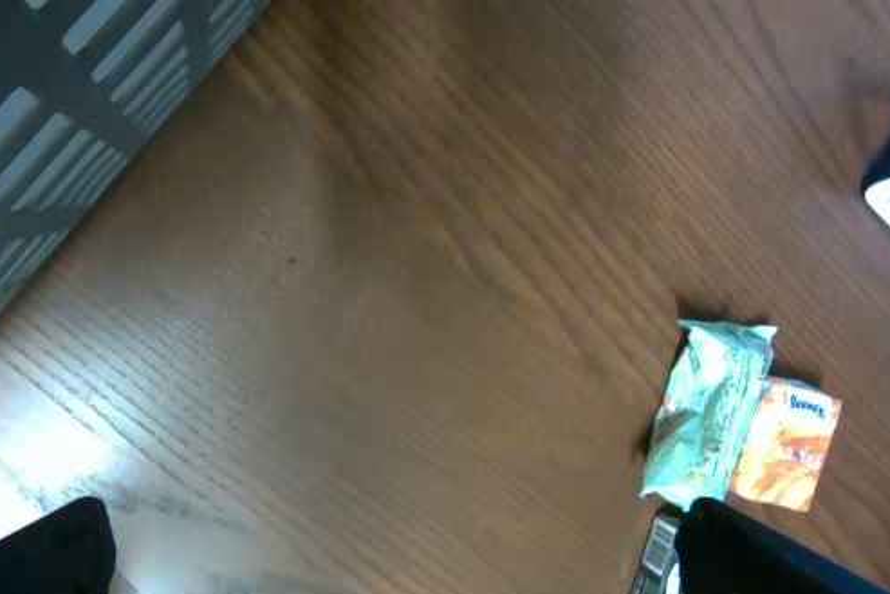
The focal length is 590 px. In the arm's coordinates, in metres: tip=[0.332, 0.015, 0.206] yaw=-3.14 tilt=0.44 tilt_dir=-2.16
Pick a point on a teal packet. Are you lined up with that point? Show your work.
Teal packet: at (717, 378)
Spot straight below the gripper: (282, 351)
Error right in the picture ≈ 0.240 m
Error up in the picture ≈ -0.016 m
Picture right, in the arm's axes = (cos(yaw), sin(yaw)) = (cos(-3.14), sin(-3.14)) = (-1.000, -0.002)
Picture up, in the arm's axes = (-sin(yaw), cos(yaw)) = (0.002, -1.000)
Move = error right × picture right + error up × picture up = 0.240 × (-1.000, -0.002) + (-0.016) × (0.002, -1.000) = (-0.240, 0.016) m
Target = tip + move = (0.332, 0.015) + (-0.240, 0.016) = (0.092, 0.031) m
Distance to move = √((-0.240)² + 0.016²) = 0.241 m
Lined up (within 0.02 m)? 0.241 ≥ 0.02, so no
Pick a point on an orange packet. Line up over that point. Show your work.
Orange packet: at (793, 425)
Spot straight below the gripper: (282, 351)
Error right in the picture ≈ 0.299 m
Error up in the picture ≈ -0.046 m
Picture right, in the arm's axes = (cos(yaw), sin(yaw)) = (cos(-3.14), sin(-3.14)) = (-1.000, -0.002)
Picture up, in the arm's axes = (-sin(yaw), cos(yaw)) = (0.002, -1.000)
Move = error right × picture right + error up × picture up = 0.299 × (-1.000, -0.002) + (-0.046) × (0.002, -1.000) = (-0.299, 0.045) m
Target = tip + move = (0.332, 0.015) + (-0.299, 0.045) = (0.033, 0.060) m
Distance to move = √((-0.299)² + 0.045²) = 0.302 m
Already lined up (within 0.02 m)? 0.302 ≥ 0.02, so no
